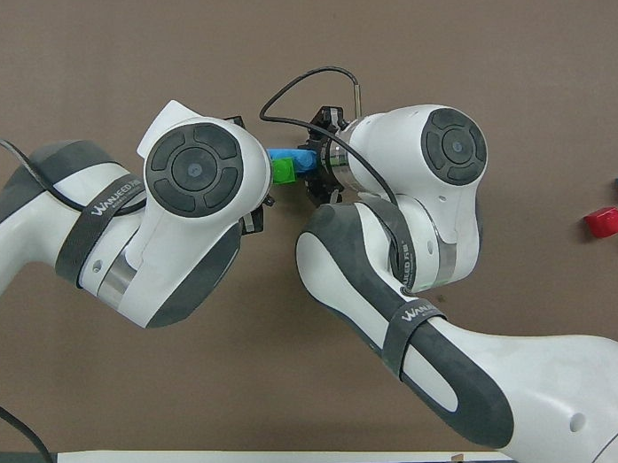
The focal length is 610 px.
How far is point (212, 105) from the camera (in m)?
0.870
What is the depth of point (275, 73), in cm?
87.4
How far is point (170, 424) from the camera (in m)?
0.814
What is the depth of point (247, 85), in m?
0.873
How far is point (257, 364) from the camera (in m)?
0.822
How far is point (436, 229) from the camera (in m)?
0.556
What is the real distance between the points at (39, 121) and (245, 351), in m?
0.430
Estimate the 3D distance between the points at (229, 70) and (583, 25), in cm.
51.7
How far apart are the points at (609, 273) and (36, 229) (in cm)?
72.8
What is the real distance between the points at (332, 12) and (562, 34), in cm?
33.4
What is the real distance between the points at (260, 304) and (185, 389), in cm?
14.8
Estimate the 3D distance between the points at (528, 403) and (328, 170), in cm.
35.9
